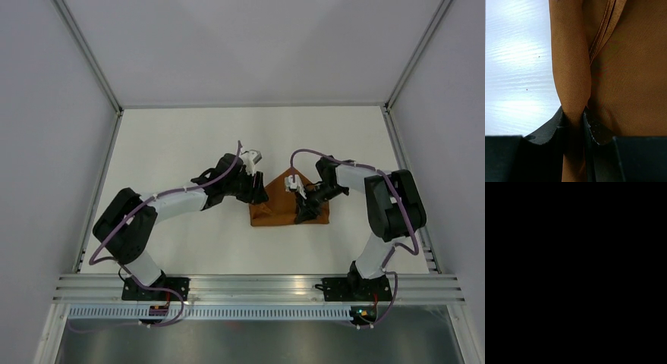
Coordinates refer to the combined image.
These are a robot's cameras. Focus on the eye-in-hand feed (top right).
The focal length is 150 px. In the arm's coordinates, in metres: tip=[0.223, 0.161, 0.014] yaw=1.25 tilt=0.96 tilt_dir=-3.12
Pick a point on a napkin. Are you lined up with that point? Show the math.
Napkin: at (570, 72)
Going straight down, the gripper lands at: (577, 111)
Error right in the image ~ 0.010 m (measured parallel to the ground, though from here the point appears left of the landing spot)
Error up in the image ~ 0.036 m
Image right, in the arm's axes = (cos(yaw), sin(yaw)) = (cos(1.25), sin(1.25)) = (0.315, 0.949)
Image up, in the arm's axes = (-sin(yaw), cos(yaw)) = (-0.949, 0.315)
Move = error right * image right + error up * image up = 0.010 * (0.315, 0.949) + 0.036 * (-0.949, 0.315) = (-0.031, 0.021) m
Goal = tip + move = (0.223, 0.161) + (-0.031, 0.021) = (0.192, 0.182) m
Distance to move = sqrt((-0.031)**2 + 0.021**2) = 0.037 m
Lined up (within 0.02 m)? 0.037 >= 0.02, so no
